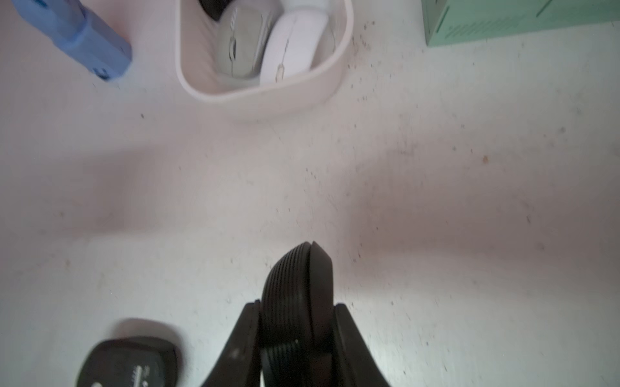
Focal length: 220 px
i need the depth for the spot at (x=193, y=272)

Around 23.4 cm.

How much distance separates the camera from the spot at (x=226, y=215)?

Around 24.0 cm.

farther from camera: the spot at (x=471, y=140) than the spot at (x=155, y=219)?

No.

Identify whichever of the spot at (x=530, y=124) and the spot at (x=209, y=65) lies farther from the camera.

The spot at (x=209, y=65).

